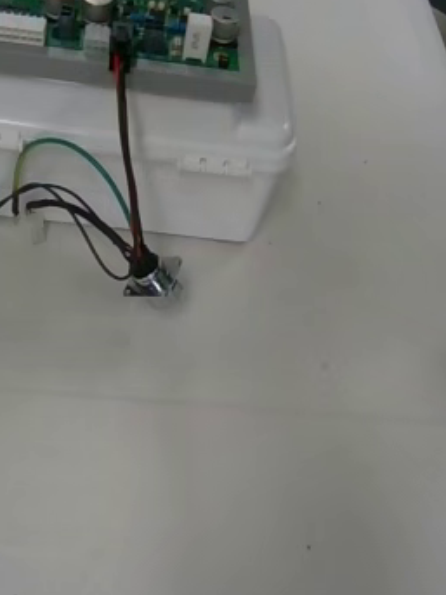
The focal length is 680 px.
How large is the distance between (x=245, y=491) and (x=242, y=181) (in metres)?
0.199

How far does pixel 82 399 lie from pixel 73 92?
7.43 inches

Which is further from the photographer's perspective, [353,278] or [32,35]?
[353,278]

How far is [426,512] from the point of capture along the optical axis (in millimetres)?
425

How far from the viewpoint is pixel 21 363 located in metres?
0.430

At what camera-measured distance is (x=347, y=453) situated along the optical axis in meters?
0.438

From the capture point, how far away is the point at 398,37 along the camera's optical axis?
2.478 ft

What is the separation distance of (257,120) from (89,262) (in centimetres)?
15.5

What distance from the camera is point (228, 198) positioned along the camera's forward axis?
0.468 metres

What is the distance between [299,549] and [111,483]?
11.5cm

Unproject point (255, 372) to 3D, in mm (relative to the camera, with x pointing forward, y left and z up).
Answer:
(460, -22, -50)

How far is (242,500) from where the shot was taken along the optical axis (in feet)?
1.333

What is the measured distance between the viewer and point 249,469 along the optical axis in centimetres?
41.8

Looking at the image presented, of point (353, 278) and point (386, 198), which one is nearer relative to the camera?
point (353, 278)

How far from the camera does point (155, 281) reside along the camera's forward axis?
1.461 feet

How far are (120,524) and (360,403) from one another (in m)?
0.179

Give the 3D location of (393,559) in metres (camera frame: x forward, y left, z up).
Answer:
(0.403, -0.100, -0.155)

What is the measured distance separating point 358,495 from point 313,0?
1.866 ft

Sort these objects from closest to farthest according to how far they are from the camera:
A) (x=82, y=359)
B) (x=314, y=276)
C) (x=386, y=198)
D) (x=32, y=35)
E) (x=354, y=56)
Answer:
(x=32, y=35)
(x=82, y=359)
(x=314, y=276)
(x=386, y=198)
(x=354, y=56)

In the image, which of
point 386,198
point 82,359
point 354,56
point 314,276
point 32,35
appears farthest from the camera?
point 354,56

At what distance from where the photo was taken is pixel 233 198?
1.536 ft

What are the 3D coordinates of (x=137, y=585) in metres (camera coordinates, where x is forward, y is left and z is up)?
(0.367, 0.046, -0.156)

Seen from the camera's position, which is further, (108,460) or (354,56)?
(354,56)
